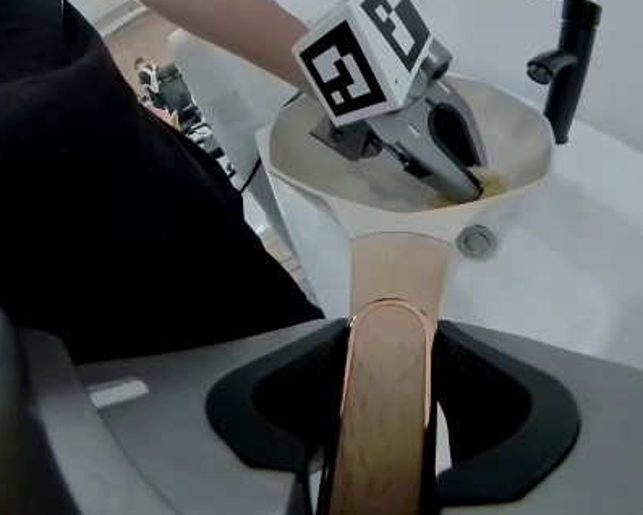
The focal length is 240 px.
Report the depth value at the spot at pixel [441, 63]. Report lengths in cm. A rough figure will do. 13
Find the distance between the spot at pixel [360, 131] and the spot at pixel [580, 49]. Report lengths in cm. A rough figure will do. 26
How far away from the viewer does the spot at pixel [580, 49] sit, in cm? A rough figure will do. 10
